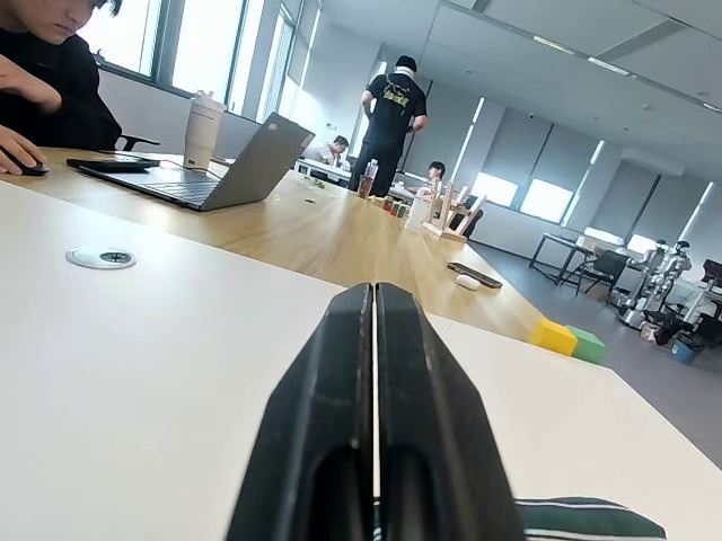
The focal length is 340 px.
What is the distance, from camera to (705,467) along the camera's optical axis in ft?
1.179

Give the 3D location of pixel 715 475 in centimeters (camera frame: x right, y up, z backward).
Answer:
(36.9, -20.0, -34.8)

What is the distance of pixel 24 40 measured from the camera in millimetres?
750

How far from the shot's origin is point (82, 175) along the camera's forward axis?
64.8 cm

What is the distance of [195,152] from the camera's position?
3.577ft

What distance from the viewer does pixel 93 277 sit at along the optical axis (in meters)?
0.327

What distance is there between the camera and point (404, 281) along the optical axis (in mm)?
712

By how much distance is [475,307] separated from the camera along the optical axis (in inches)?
27.98

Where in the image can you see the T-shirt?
[587, 521]

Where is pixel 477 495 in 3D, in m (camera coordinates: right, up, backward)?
(0.016, -0.030, -0.049)

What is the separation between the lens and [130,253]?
0.389m
